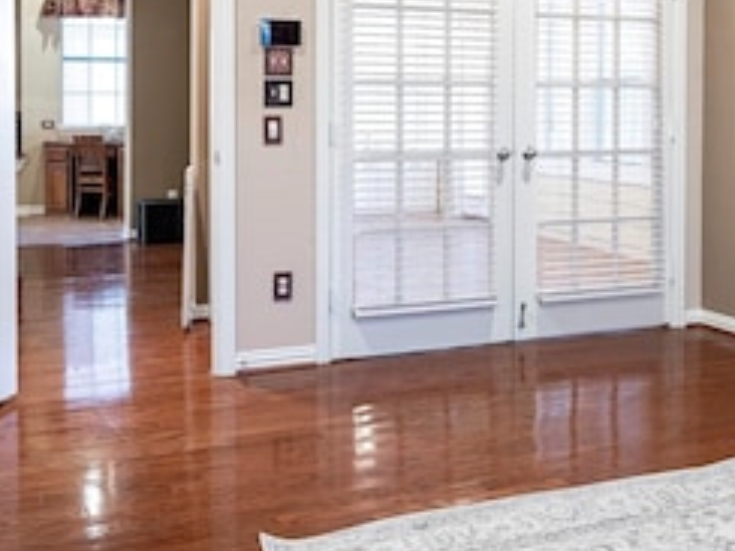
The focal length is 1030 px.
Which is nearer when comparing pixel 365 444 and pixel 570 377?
pixel 365 444

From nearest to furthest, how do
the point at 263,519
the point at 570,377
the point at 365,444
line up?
the point at 263,519 < the point at 365,444 < the point at 570,377

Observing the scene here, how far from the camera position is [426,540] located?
291 centimetres

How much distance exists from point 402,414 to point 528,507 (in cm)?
106

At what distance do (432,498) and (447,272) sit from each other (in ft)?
6.25

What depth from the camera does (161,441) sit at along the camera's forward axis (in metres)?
3.88

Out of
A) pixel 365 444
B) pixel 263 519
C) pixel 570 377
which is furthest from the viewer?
pixel 570 377

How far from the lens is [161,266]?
8024 mm

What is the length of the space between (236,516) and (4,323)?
5.48ft

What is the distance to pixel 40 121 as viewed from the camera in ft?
40.0

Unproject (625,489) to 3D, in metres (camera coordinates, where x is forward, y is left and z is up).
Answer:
(3.21, -0.80, -0.65)

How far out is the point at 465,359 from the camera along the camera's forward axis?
4907 mm

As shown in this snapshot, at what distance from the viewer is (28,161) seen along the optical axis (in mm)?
12125

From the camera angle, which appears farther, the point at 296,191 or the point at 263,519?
the point at 296,191

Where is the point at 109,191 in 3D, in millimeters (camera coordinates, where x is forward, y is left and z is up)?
(11511, 2725, 941)

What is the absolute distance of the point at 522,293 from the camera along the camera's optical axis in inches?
204

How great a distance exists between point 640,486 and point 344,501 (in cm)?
91

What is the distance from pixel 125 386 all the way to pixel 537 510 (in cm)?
217

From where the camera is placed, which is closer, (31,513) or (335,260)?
(31,513)

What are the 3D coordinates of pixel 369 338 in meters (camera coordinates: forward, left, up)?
(4.96, -0.02, -0.29)

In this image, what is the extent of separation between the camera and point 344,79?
4723mm

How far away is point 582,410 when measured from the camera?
160 inches

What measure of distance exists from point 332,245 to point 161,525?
195cm
